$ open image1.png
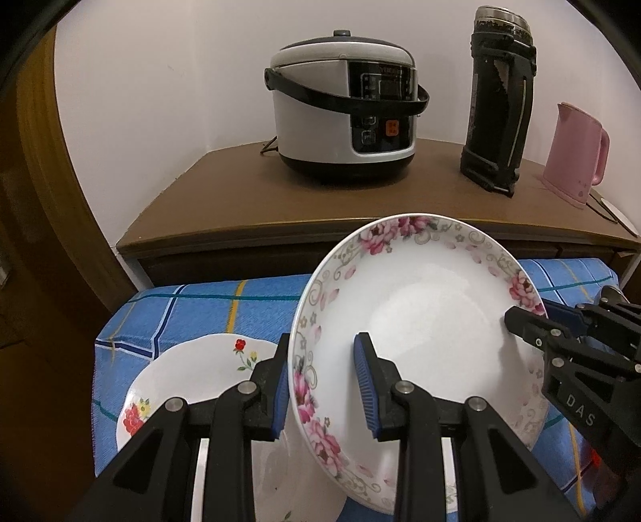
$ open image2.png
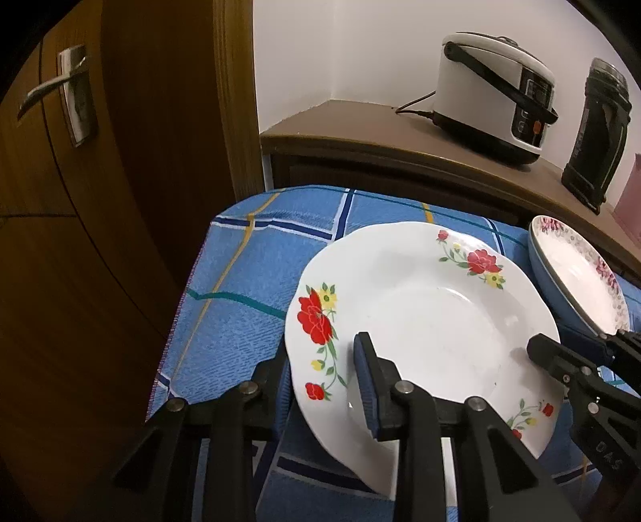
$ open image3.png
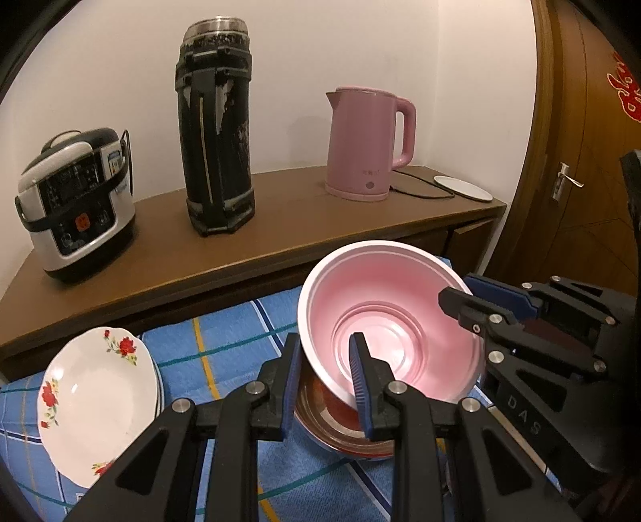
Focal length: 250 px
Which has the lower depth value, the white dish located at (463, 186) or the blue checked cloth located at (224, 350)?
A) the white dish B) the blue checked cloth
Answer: B
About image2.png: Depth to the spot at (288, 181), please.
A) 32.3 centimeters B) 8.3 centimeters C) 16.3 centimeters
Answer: A
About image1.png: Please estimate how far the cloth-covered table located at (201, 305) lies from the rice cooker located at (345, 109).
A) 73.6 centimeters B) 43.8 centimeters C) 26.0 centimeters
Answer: C
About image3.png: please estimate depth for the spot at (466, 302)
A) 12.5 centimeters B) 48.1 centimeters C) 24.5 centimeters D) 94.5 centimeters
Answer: A
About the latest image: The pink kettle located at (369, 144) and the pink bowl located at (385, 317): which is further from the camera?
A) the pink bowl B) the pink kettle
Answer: B
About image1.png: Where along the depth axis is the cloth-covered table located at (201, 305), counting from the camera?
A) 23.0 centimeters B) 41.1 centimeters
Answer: A
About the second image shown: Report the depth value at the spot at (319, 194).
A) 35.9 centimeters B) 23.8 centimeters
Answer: B
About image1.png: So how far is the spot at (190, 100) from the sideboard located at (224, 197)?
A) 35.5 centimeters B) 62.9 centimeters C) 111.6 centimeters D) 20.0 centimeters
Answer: A
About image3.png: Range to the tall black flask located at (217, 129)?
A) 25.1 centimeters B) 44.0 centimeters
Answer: A
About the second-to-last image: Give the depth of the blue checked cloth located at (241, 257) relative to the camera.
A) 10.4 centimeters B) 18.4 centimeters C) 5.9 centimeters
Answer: B
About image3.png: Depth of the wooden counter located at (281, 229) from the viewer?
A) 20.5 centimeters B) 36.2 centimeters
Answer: B
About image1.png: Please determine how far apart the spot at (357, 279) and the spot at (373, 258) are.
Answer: 1.7 centimeters
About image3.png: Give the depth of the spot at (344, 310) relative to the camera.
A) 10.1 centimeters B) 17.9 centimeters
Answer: B
